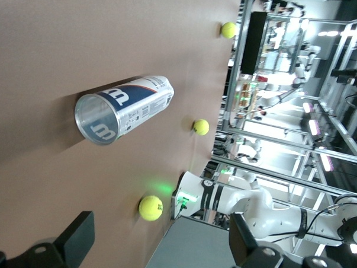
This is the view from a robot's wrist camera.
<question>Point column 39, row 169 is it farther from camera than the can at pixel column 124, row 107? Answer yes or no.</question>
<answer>No.</answer>
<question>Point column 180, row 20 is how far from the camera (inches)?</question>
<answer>It's roughly 24.0 inches from the lens.</answer>
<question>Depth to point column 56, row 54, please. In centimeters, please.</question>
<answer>About 27.9 centimeters from the camera.</answer>
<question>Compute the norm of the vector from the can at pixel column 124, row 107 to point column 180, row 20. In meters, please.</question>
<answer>0.385 meters</answer>
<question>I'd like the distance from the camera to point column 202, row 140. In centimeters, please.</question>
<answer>The camera is 125.8 centimeters from point column 202, row 140.</answer>
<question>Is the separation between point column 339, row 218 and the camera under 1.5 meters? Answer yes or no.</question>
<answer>Yes.</answer>
